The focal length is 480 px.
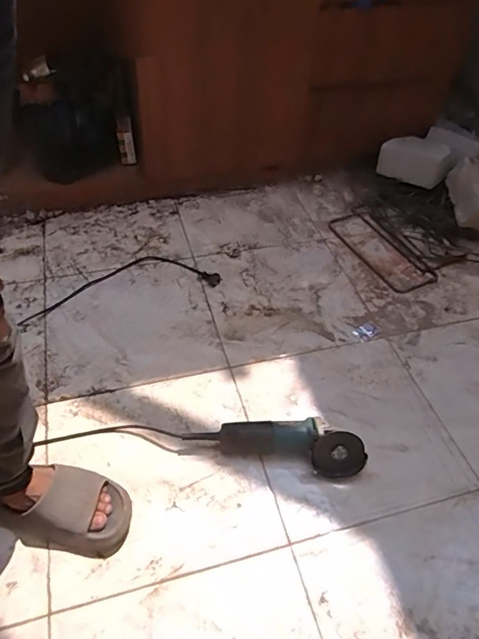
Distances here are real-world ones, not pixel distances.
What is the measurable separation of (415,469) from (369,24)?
1113 mm

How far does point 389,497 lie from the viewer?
2.962ft

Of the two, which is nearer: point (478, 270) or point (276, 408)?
point (276, 408)

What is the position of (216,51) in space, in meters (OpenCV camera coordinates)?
(-0.064, -0.754, 1.352)

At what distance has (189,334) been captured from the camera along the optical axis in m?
1.153

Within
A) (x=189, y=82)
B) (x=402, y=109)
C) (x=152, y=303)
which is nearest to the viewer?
(x=152, y=303)

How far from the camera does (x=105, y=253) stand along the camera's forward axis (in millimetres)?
1368

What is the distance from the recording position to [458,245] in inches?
57.67

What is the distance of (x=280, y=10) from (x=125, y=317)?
2.991 feet

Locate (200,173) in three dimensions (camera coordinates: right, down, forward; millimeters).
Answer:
(-124, -468, 1541)

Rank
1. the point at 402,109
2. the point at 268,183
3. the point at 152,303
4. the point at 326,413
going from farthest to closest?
the point at 268,183 → the point at 402,109 → the point at 152,303 → the point at 326,413

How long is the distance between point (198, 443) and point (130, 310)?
0.419m

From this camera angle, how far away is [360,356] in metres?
1.147

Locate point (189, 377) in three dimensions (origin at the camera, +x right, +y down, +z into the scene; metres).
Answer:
(-0.111, 0.129, 1.075)

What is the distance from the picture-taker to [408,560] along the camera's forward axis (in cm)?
82.6

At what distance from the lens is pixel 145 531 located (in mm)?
842

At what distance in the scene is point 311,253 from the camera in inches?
56.30

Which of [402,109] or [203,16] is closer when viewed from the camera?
[203,16]

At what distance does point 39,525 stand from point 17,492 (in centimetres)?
8.4

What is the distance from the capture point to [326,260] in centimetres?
140.5

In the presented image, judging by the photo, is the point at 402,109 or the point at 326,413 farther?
the point at 402,109

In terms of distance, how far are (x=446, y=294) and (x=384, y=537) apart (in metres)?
0.721

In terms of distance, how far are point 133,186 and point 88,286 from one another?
454mm
